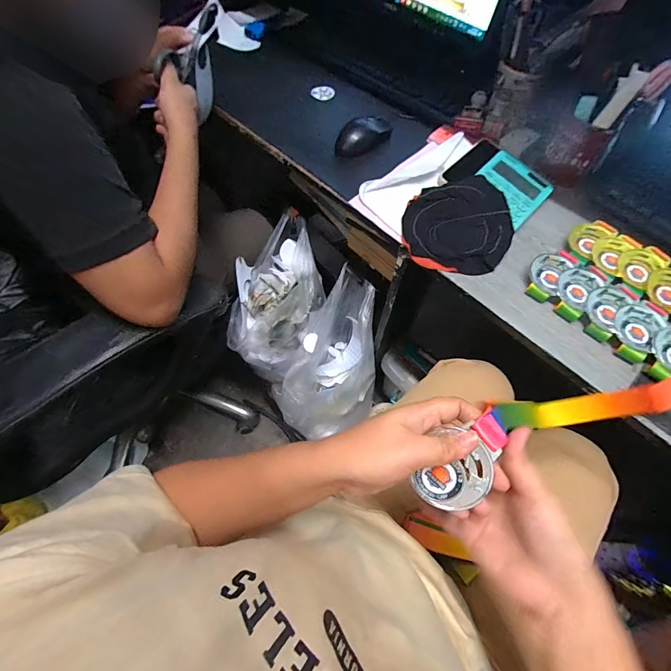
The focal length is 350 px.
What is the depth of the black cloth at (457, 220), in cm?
50.8
